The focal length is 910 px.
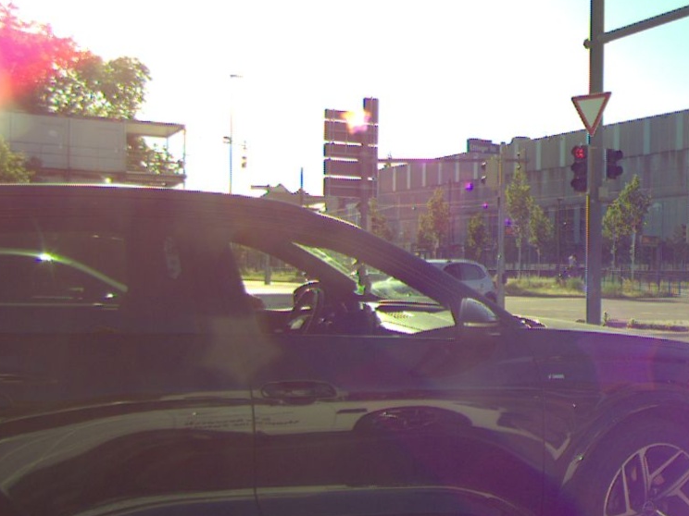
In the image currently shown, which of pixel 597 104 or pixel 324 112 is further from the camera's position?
pixel 324 112

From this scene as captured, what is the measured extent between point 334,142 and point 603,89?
18.7 m

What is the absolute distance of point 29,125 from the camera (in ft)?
158

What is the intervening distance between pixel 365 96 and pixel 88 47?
40.3m

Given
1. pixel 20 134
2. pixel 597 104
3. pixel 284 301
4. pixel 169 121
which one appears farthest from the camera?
pixel 169 121

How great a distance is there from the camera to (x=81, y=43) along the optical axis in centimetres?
7297

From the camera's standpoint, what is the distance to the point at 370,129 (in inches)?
1335

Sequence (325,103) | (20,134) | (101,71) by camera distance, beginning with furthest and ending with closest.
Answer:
(101,71) → (20,134) → (325,103)

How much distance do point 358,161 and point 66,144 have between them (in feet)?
67.4

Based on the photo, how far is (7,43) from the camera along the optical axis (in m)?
59.1

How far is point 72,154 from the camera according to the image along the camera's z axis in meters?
48.8

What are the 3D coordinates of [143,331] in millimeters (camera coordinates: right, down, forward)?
(-633, 231, 3203)

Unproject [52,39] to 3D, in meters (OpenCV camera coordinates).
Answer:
(-20.23, -15.08, 71.50)

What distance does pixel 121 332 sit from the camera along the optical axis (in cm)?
319

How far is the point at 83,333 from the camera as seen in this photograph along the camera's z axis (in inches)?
125

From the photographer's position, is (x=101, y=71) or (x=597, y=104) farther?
(x=101, y=71)

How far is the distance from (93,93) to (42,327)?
250 feet

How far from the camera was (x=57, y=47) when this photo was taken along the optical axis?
73.1m

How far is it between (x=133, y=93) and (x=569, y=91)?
58.8 metres

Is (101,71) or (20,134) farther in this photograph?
(101,71)

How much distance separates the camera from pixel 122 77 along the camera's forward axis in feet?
229

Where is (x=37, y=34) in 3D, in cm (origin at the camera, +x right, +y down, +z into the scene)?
(-2092, -1519, 7056)

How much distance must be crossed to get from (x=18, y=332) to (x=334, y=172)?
1213 inches
